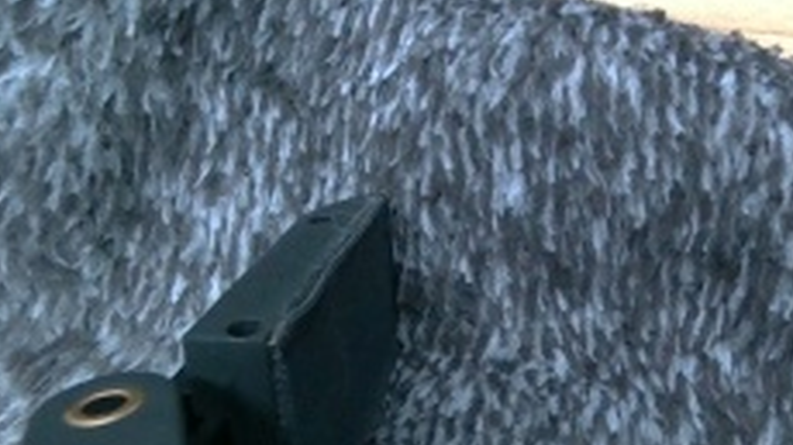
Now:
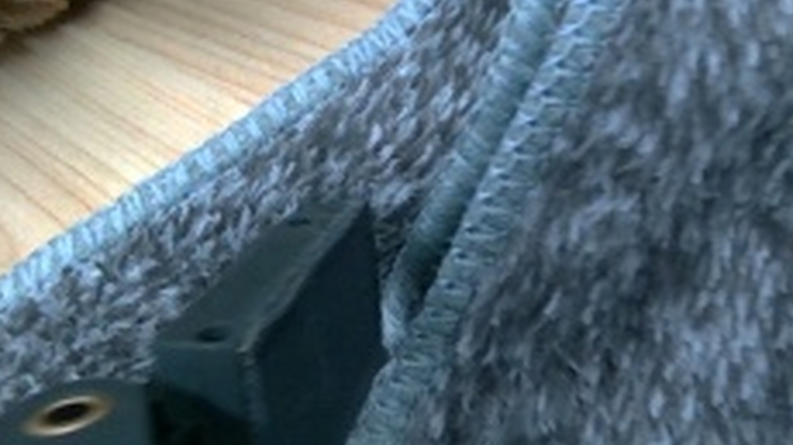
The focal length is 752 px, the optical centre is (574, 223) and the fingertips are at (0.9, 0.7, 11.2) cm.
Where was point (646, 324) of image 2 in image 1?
[146, 205]
